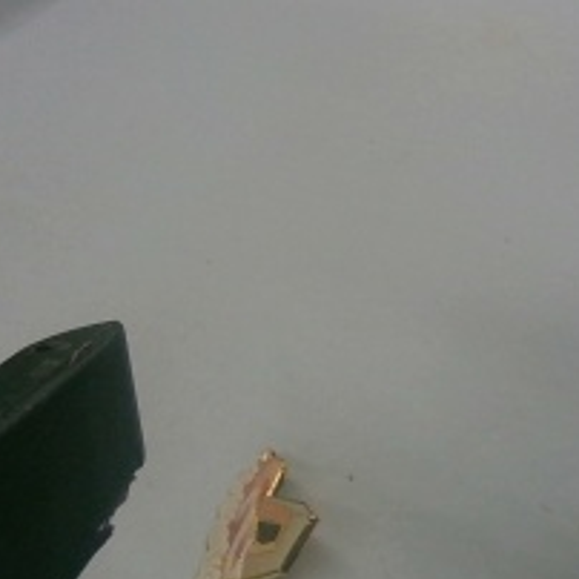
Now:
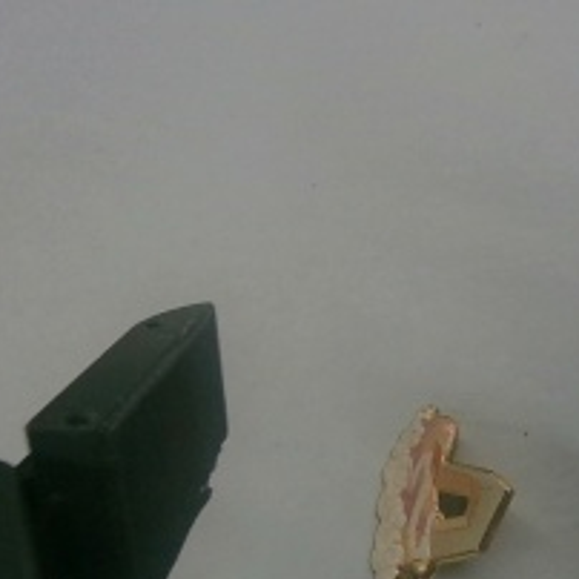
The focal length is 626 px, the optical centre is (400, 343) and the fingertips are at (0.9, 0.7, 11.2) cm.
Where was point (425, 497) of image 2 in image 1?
[247, 526]
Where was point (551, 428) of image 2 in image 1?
[373, 473]
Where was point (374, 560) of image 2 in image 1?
out of view
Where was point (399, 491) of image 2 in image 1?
[228, 522]
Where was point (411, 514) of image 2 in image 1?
[233, 542]
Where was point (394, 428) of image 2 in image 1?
[237, 468]
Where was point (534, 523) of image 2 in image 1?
[342, 554]
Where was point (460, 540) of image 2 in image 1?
[266, 561]
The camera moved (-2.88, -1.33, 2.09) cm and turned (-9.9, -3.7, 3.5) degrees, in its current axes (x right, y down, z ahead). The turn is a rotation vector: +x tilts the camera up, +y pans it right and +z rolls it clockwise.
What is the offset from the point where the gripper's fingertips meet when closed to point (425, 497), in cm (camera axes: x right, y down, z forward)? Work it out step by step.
Match in image 1: (247, 526)
Lens distortion: small
Corrected for the turn = (247, 526) rotated by (9.9, 3.7, -3.5) degrees = (301, 419)
Shift in x = 301 - 425 = -124 px
Pixels from centre = 301 - 400 = -99 px
Depth = (focal length * move right - pixels from centre * move ahead) / shift = (626 * (-2.88) - (-99) * 2.09) / (-124) = (-1802.88 - (-206.91)) / (-124) = -1595.97 / (-124) = 12.9 cm
Right of the camera = (x - centre x) * depth / focal length = (425 - 400) * 12.9 / 626 = 0.5 cm
Down from the camera = (y - centre y) * depth / focal length = (497 - 343) * 12.9 / 626 = 3.2 cm
From the fingertips = (right, down, depth) - fingertips = (0.5, 3.2, 12.9) - (0.9, 0.7, 11.2) = (-0.4, 2.5, 1.7) cm
Between the fingers? no
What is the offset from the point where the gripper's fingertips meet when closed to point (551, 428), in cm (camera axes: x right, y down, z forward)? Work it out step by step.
Match in image 1: (373, 473)
Lens distortion: small
Corrected for the turn = (373, 473) rotated by (9.9, 3.7, -3.5) degrees = (418, 363)
Shift in x = 418 - 551 = -133 px
Pixels from centre = 418 - 400 = 18 px
Depth = (focal length * move right - pixels from centre * move ahead) / shift = (626 * (-2.88) - 18 * 2.09) / (-133) = (-1802.88 - 37.62) / (-133) = -1840.5 / (-133) = 13.8 cm
Right of the camera = (x - centre x) * depth / focal length = (551 - 400) * 13.8 / 626 = 3.3 cm
Down from the camera = (y - centre y) * depth / focal length = (428 - 343) * 13.8 / 626 = 1.9 cm
From the fingertips = (right, down, depth) - fingertips = (3.3, 1.9, 13.8) - (0.9, 0.7, 11.2) = (2.4, 1.2, 2.6) cm
Between the fingers? no
